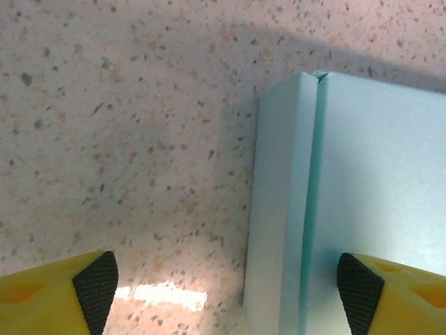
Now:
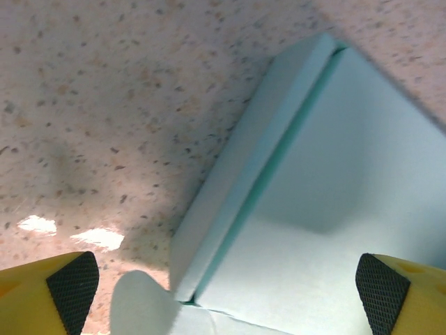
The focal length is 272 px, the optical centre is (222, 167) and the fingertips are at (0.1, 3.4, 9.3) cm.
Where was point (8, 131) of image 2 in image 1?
[104, 87]
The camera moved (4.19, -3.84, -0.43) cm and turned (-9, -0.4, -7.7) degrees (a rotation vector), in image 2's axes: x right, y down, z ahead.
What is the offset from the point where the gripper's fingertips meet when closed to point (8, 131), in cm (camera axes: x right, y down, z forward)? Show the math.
In image 1: (104, 87)
Lens distortion: small
With the camera's turn undone = (104, 87) rotated by (9, 0.4, 7.7) degrees = (114, 22)
Parallax in y = 22 - 131 = -109 px
Pixels from centre = 22 - 167 = -145 px
Depth = (focal length × move down - pixels from centre × move ahead) / parallax = (272 × (-3.84) - (-145) × (-0.43)) / (-109) = (-1044.48 - 62.35) / (-109) = -1106.83 / (-109) = 10.2 cm
Right of the camera ≈ -8.2 cm
Down from the camera ≈ -1.3 cm
From the fingertips = (right, down, depth) - fingertips = (-8.2, -1.3, 10.2) - (0.1, 3.4, 9.3) = (-8.3, -4.7, 0.9) cm
Between the fingers? no
